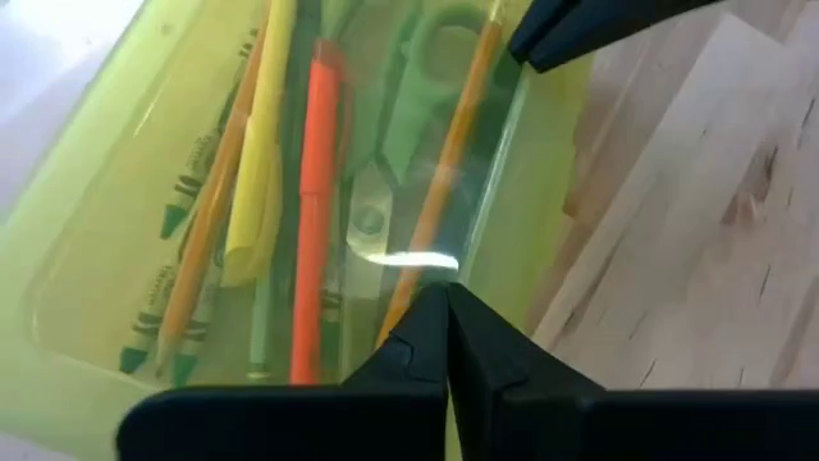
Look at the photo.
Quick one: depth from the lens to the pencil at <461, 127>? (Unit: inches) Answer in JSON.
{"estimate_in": 6.2}
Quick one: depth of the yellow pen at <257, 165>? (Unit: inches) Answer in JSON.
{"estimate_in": 5.8}
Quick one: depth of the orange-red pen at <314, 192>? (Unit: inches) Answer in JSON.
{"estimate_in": 5.9}
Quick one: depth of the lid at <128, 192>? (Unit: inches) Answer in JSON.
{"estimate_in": 5.9}
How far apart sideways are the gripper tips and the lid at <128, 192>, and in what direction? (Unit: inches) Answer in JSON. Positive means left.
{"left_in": 4.5}
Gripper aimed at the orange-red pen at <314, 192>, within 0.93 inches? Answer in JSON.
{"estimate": false}
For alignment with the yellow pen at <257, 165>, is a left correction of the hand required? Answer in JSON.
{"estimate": true}
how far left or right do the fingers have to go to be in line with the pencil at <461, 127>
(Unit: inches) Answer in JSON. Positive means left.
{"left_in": -0.3}
